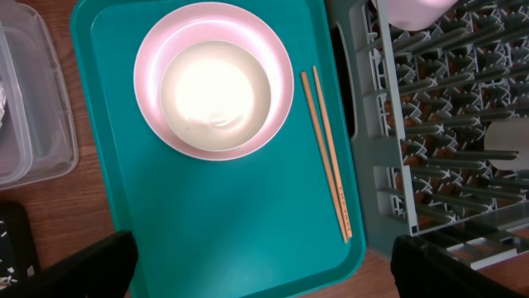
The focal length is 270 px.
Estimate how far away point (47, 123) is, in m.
0.296
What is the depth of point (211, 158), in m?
0.319
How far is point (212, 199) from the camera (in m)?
0.338
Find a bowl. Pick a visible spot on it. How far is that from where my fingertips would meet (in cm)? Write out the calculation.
Where the fingertips would meet: pixel (262, 244), depth ≈ 9.5 cm
Bowl: pixel (204, 23), depth ≈ 32.4 cm
Forward = object depth - fingertip depth = 32.4 - 9.5 = 22.9 cm
Right of the fingertips ≈ -7.2 cm
Down from the fingertips ≈ -18.6 cm
Total distance = √(forward² + right² + down²) = √(22.9² + (-7.2)² + (-18.6)²) = 30.4 cm
